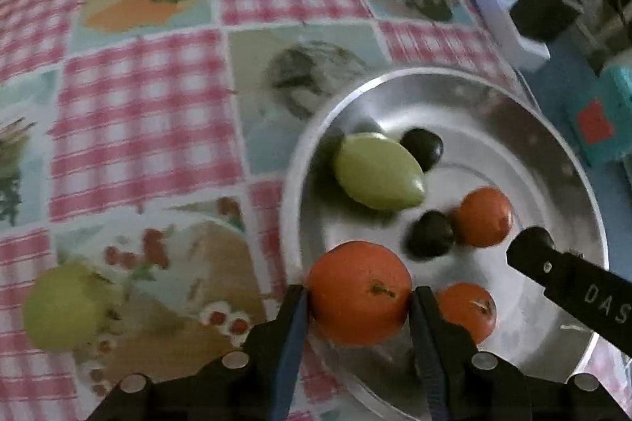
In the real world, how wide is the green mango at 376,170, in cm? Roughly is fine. 4 cm
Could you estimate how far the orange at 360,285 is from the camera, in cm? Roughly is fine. 12 cm
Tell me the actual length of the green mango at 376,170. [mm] 53 mm
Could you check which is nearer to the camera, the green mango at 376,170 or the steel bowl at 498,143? The green mango
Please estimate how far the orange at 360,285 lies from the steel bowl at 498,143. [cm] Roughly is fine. 19 cm
